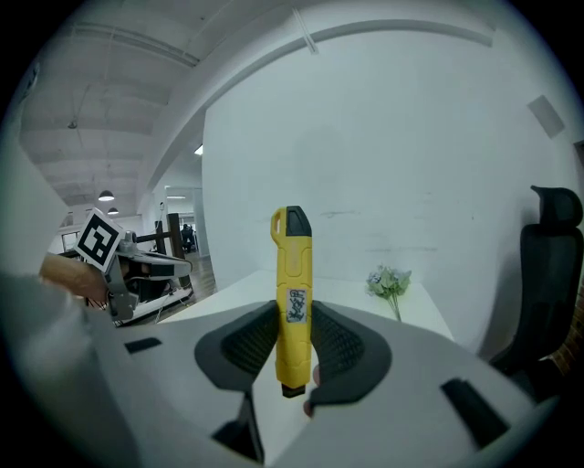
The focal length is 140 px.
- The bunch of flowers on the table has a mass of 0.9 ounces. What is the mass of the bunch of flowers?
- 0.9 ounces
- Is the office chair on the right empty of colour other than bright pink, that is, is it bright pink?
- No, the chair is black.
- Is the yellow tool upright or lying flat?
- Upright
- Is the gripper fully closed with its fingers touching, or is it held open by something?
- It is held partly open, closed around an object between its fingers.
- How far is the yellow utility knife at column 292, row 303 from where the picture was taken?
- 103 millimetres
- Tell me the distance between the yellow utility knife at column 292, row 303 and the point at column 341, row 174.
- 536 millimetres
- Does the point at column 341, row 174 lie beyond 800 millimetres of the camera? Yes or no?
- No
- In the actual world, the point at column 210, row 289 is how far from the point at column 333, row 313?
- 2664 millimetres
